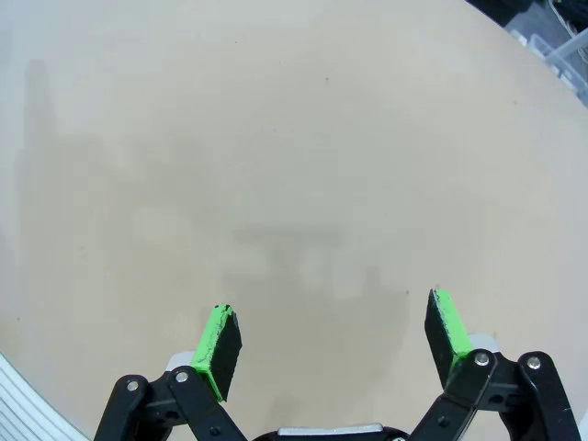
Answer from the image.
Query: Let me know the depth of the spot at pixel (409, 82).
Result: The camera is 283 mm from the spot at pixel (409, 82).
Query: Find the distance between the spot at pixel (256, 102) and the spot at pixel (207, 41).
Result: Roughly 83 mm in a straight line.
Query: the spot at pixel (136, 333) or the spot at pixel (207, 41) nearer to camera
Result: The spot at pixel (136, 333) is the nearer one.
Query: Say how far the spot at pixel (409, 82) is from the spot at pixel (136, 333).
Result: I'd say 322 mm.
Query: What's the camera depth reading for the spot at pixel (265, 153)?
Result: I'd say 258 mm.
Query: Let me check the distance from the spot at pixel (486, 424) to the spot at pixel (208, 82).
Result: That's roughly 410 mm.
